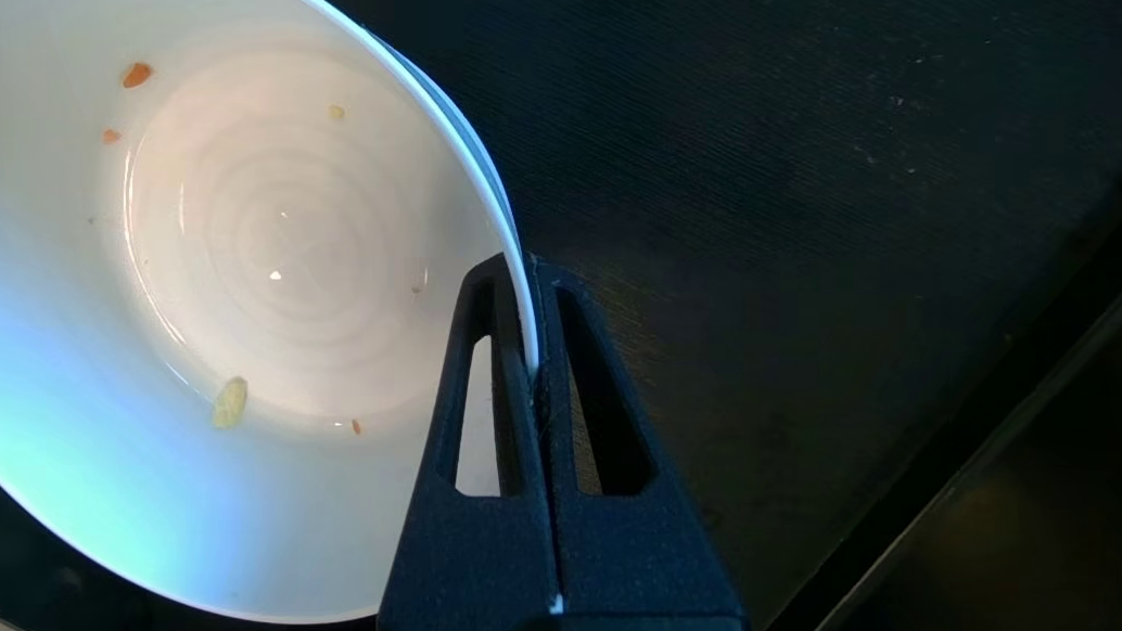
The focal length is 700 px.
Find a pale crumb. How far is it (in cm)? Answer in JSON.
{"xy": [229, 400], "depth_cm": 17.6}
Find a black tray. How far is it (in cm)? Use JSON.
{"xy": [801, 181], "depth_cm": 15.8}
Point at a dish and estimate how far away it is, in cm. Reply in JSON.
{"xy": [94, 343], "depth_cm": 16.3}
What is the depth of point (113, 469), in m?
0.157
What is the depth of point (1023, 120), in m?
0.146
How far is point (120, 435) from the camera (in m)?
0.161
